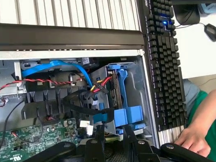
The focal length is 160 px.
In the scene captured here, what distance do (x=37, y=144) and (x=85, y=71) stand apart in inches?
7.15

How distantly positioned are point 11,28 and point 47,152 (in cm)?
16.6

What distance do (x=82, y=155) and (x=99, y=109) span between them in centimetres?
20.2

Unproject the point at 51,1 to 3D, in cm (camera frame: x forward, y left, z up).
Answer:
(39.6, 13.9, 19.4)

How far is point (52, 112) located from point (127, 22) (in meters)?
0.355

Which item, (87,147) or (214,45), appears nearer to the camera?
(87,147)

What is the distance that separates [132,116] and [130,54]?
10.3cm

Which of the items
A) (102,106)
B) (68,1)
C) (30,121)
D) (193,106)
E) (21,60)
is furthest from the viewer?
(193,106)

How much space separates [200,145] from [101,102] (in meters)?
0.350

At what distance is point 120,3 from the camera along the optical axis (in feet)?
1.616

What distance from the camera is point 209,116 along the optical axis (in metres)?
0.610

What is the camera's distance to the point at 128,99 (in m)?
0.330

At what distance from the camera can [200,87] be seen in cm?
141.2

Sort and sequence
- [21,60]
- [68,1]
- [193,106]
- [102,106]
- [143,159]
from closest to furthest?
[143,159] < [21,60] < [102,106] < [68,1] < [193,106]

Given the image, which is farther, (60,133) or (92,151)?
(60,133)

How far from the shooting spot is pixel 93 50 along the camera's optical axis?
0.239 m

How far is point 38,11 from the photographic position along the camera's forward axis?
0.380m

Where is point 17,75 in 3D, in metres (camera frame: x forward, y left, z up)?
(0.193, 0.110, 0.007)

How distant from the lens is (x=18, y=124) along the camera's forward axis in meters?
0.313

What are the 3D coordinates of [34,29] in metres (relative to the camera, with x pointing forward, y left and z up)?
(0.205, 0.094, 0.066)

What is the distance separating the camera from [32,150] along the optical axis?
0.311 m

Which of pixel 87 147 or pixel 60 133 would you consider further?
pixel 60 133

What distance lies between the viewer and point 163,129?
1.511ft
